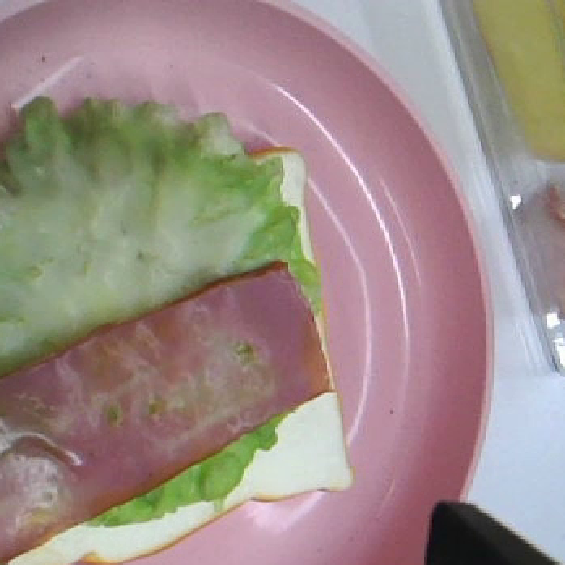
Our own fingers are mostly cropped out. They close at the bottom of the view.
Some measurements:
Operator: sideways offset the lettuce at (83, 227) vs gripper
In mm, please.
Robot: Looks like 25 mm to the left.
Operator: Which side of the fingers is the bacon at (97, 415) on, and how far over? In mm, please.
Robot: 21 mm to the left to line up with the bacon at (97, 415).
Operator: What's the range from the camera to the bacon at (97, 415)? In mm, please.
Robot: 204 mm or so.
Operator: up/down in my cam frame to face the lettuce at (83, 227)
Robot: Shift up.
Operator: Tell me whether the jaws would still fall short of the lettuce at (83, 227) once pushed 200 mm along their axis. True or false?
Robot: False.
